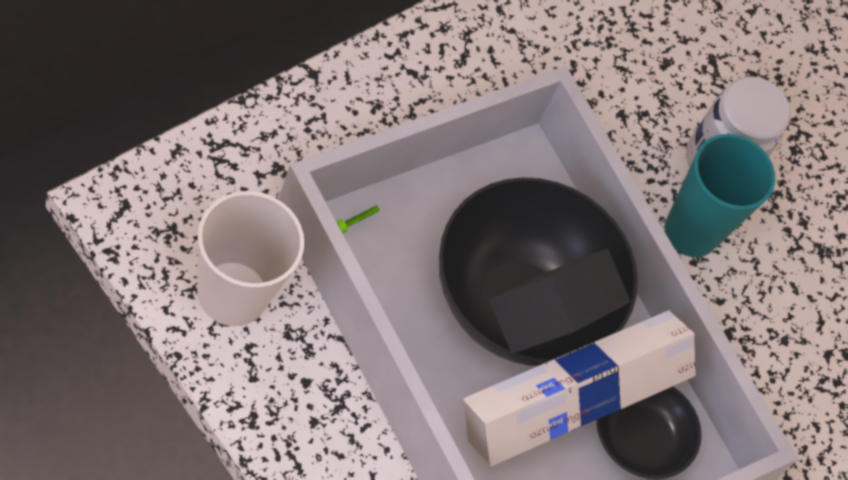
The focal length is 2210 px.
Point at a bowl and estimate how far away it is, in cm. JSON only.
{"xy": [521, 249], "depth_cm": 183.3}
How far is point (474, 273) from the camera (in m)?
1.814
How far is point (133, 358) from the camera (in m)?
2.499
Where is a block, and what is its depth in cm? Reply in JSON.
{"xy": [559, 301], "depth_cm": 168.3}
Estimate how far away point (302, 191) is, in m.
1.741
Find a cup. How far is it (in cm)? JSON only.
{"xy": [246, 254], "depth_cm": 176.5}
